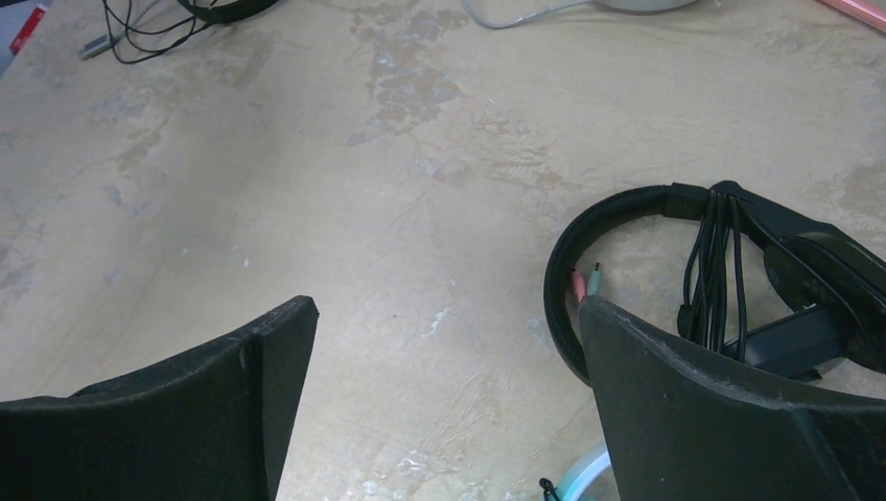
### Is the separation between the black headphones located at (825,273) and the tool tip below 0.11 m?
No.

